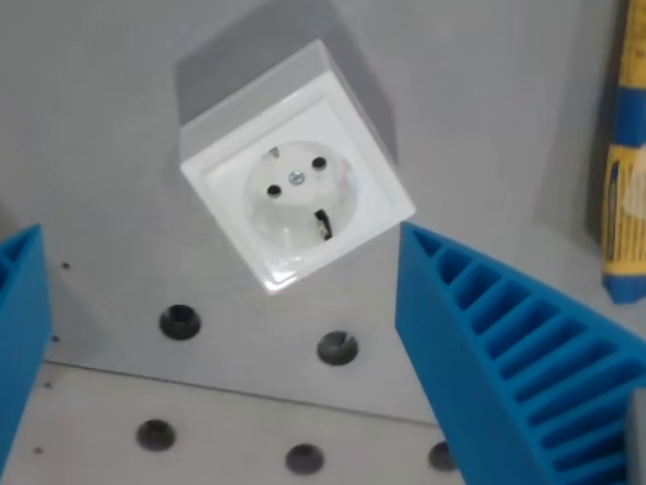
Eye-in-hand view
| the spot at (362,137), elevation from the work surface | 4.6 cm |
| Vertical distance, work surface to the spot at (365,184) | 4.8 cm |
